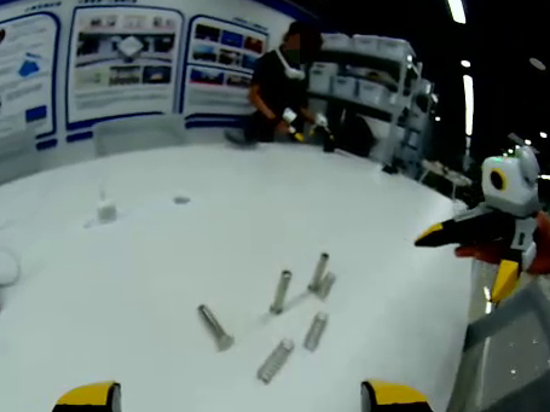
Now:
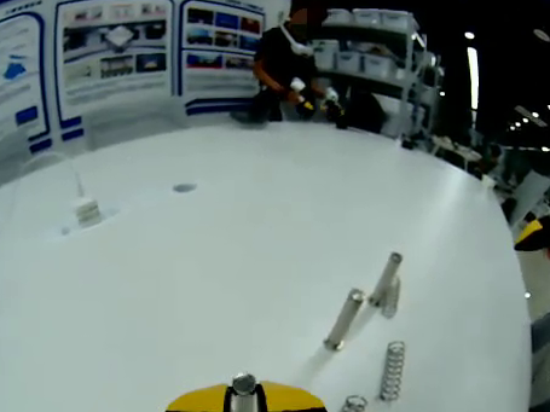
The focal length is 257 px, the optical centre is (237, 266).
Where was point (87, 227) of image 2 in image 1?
[106, 224]
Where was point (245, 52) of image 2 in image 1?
[246, 71]
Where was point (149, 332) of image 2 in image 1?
[155, 294]
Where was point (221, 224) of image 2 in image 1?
[209, 229]
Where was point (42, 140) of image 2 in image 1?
[48, 139]
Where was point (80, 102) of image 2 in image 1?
[87, 106]
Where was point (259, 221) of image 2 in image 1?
[237, 229]
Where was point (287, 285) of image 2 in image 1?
[250, 273]
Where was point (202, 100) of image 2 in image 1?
[201, 115]
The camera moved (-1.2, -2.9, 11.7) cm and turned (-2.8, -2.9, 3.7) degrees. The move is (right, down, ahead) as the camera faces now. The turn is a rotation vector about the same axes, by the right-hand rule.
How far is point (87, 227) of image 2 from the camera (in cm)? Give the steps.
Same point in image 1: (106, 224)
Lens distortion: too large to triangulate
Depth: about 32.4 cm
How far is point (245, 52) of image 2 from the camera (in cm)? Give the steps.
Same point in image 1: (246, 71)
Lens distortion: too large to triangulate
Depth: about 186.0 cm
